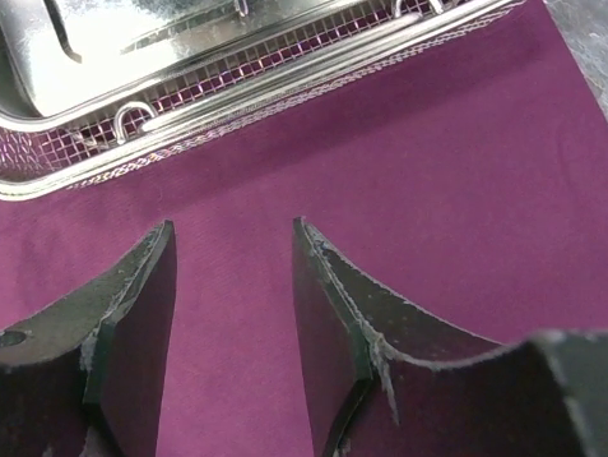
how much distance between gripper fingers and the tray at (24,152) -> 10.4 cm
